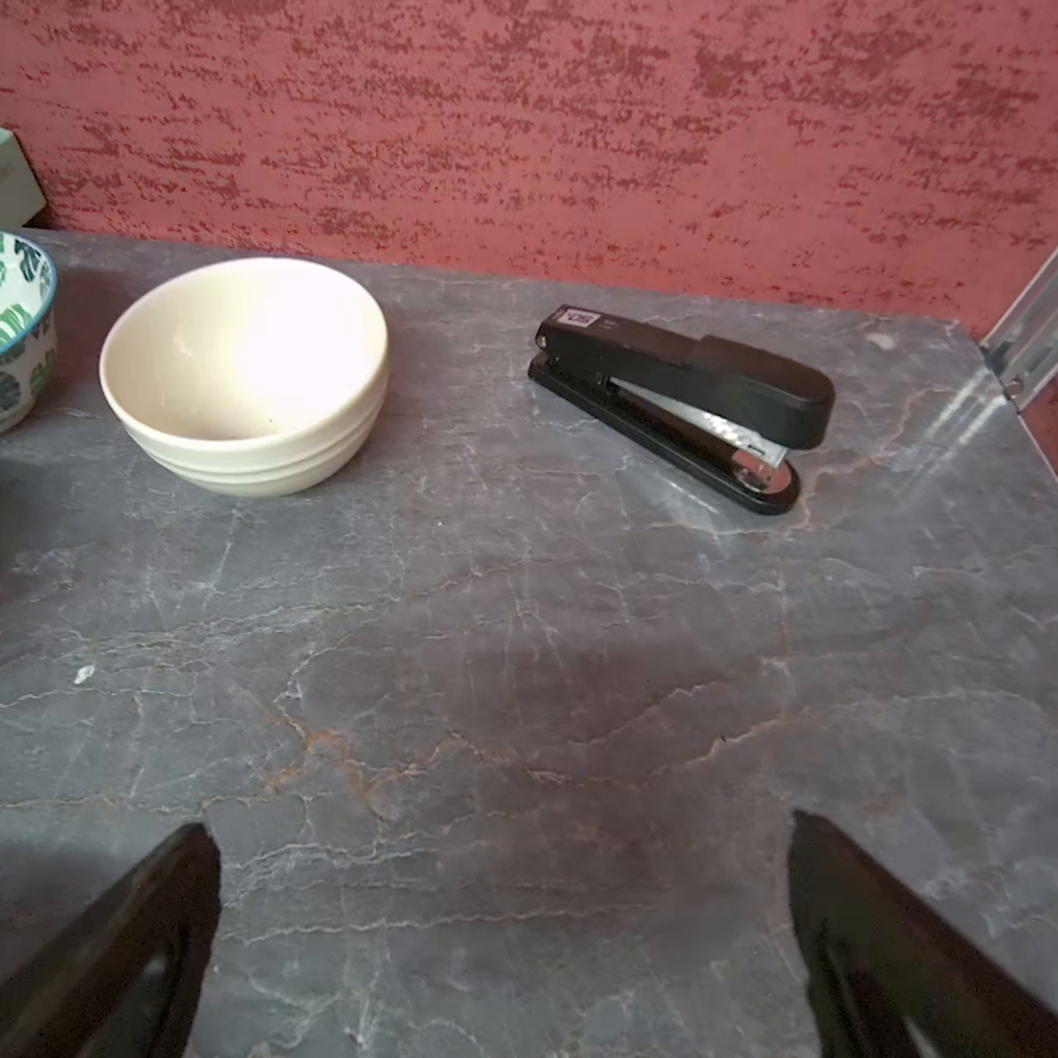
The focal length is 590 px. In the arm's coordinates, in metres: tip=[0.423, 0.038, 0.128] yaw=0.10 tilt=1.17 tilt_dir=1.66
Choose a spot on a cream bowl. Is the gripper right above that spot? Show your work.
Cream bowl: pixel (244, 376)
Going straight down, the gripper lands at: (477, 952)
Offset right in the picture: about -0.121 m
Offset up in the picture: about 0.215 m
Picture right, in the arm's axes = (cos(yaw), sin(yaw)) = (cos(0.10), sin(0.10)) = (0.995, 0.100)
Picture up, in the arm's axes = (-sin(yaw), cos(yaw)) = (-0.100, 0.995)
Move = offset right * picture right + offset up * picture up = -0.121 * (0.995, 0.100) + 0.215 * (-0.100, 0.995) = (-0.142, 0.202) m
Target = tip + move = (0.423, 0.038) + (-0.142, 0.202) = (0.281, 0.240) m
Length of the move = sqrt((-0.142)^2 + 0.202^2) = 0.247 m
Lined up (within 0.02 m)? 0.247 >= 0.02, so no
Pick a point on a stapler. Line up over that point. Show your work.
Stapler: pixel (682, 404)
Going straight down, the gripper lands at: (477, 952)
Offset right in the picture: about 0.093 m
Offset up in the picture: about 0.204 m
Picture right, in the arm's axes = (cos(yaw), sin(yaw)) = (cos(0.10), sin(0.10)) = (0.995, 0.100)
Picture up, in the arm's axes = (-sin(yaw), cos(yaw)) = (-0.100, 0.995)
Move = offset right * picture right + offset up * picture up = 0.093 * (0.995, 0.100) + 0.204 * (-0.100, 0.995) = (0.072, 0.212) m
Target = tip + move = (0.423, 0.038) + (0.072, 0.212) = (0.495, 0.250) m
Length of the move = sqrt(0.072^2 + 0.212^2) = 0.224 m
Lined up already (within 0.02 m)? 0.224 >= 0.02, so no
